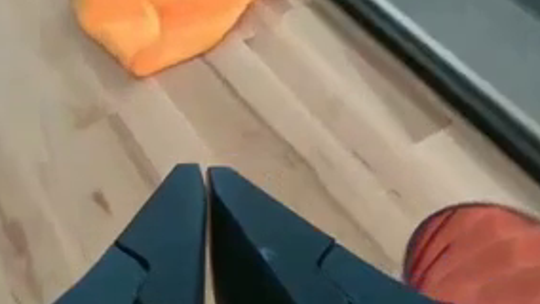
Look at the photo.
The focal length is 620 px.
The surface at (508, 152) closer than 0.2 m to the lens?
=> no
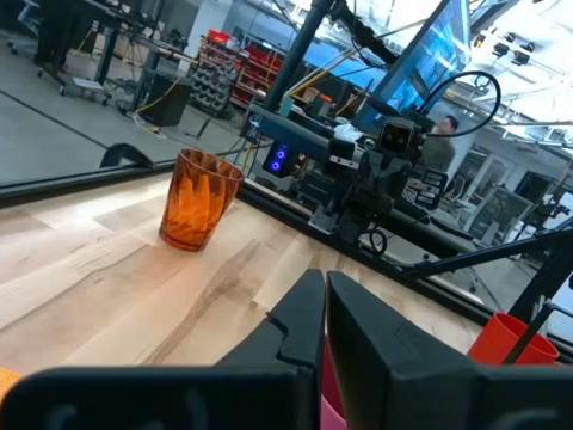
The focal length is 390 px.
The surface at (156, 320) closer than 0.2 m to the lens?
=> no
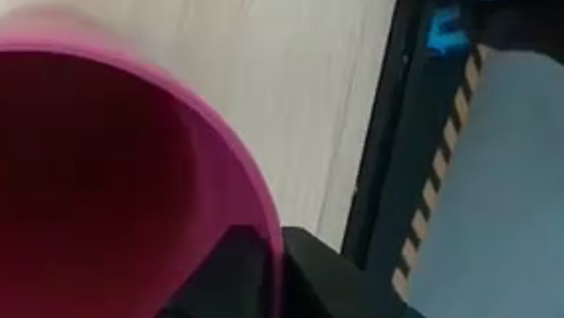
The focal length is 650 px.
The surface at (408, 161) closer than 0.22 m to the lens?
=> no
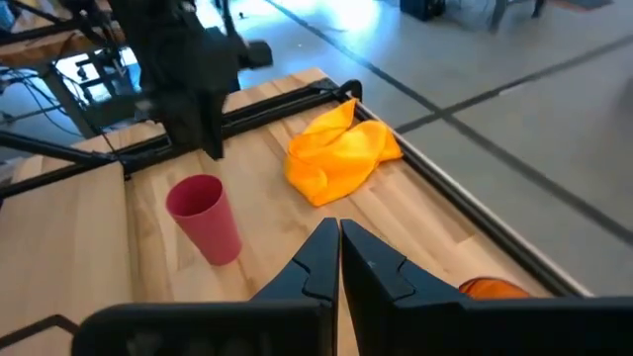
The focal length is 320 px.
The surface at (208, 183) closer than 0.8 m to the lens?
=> yes
